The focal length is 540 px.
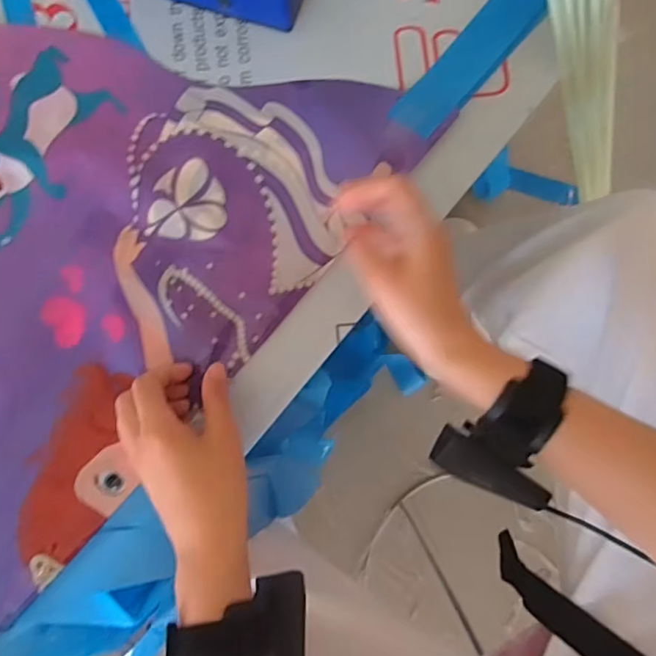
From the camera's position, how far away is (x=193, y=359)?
430 mm

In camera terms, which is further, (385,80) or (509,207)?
(509,207)

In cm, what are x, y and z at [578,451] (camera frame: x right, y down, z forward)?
(14.6, 7.1, 33.0)

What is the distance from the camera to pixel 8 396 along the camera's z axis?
1.391 feet

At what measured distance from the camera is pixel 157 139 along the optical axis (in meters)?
0.43

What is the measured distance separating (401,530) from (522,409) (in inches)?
23.88

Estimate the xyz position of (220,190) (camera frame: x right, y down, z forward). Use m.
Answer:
(-0.089, -0.114, 0.433)

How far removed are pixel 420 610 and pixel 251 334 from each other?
634 millimetres

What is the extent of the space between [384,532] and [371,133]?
65.2 cm

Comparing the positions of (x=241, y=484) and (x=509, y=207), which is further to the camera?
(x=509, y=207)

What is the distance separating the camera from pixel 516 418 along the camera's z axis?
1.070 ft

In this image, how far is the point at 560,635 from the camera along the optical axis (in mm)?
395

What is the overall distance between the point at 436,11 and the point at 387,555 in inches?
29.69

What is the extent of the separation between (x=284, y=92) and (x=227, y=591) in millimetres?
374

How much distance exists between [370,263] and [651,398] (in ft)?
0.72

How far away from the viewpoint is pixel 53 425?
1.384 feet

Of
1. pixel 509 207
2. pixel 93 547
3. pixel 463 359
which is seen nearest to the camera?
pixel 463 359

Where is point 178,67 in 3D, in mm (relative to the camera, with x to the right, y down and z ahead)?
(-128, -224, 438)

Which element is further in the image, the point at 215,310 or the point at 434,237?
the point at 215,310

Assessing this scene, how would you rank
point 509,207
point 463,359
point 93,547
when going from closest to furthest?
point 463,359 < point 93,547 < point 509,207

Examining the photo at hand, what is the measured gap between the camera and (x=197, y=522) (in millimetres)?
350

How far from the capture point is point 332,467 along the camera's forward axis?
35.65 inches

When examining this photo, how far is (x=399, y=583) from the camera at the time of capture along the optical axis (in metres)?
0.87
